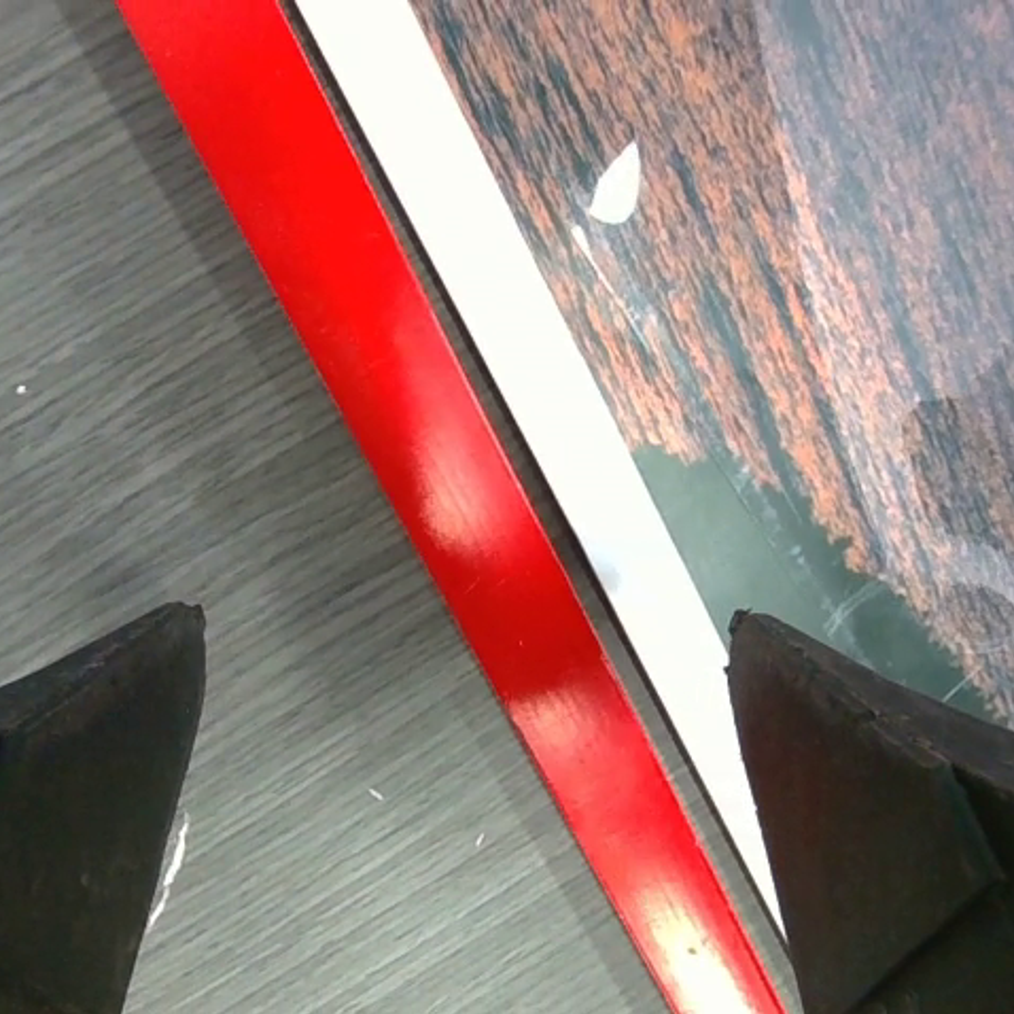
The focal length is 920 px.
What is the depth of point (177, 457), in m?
0.159
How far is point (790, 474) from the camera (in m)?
0.179
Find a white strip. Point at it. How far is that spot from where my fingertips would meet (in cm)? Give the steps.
Where the fingertips would meet: at (463, 625), depth ≈ 14.9 cm
White strip: at (370, 41), depth ≈ 14.6 cm
Forward = object depth - fingertip depth = 14.6 - 14.9 = -0.3 cm
Right of the fingertips ≈ -1.5 cm
Down from the fingertips ≈ -9.4 cm
Straight-line distance = √(forward² + right² + down²) = √((-0.3)² + (-1.5)² + (-9.4)²) = 9.5 cm
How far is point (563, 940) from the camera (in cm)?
19.8
